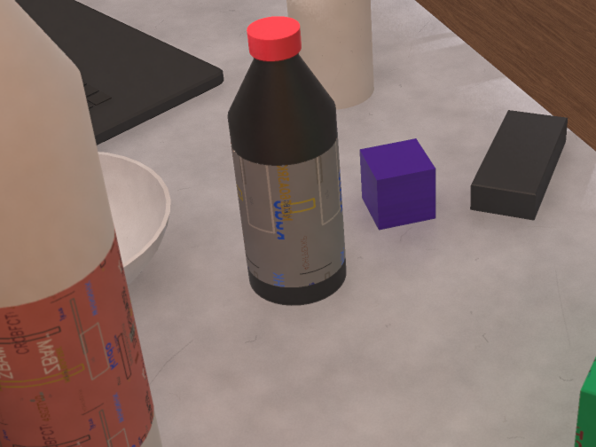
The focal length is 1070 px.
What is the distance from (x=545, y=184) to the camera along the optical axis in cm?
74.5

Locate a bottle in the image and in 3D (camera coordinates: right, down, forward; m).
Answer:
(287, 170), at (-0.006, -0.030, 0.617)

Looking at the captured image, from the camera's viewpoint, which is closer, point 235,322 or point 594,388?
point 594,388

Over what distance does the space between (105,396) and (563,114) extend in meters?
2.010

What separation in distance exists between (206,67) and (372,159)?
0.250 m

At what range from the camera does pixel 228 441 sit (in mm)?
588

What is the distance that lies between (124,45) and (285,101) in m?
0.411

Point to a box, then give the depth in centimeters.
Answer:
[519,165], 74.6 centimeters

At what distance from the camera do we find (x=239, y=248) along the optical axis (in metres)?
0.730

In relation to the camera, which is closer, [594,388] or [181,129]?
[594,388]

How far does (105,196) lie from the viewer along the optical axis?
0.472 metres

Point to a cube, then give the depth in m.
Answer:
(398, 184), 0.716 m

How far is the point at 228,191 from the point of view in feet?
2.586

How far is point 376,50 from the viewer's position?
3.127 feet

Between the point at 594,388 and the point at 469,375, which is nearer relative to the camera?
the point at 594,388

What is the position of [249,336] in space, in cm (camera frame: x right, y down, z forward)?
(-3.0, 6.9, 65.6)

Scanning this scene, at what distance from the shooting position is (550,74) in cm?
251.9

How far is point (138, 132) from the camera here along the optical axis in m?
0.868

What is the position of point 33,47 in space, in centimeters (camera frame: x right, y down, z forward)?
(-10.4, -6.9, 42.0)

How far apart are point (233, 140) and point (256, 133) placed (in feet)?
0.077
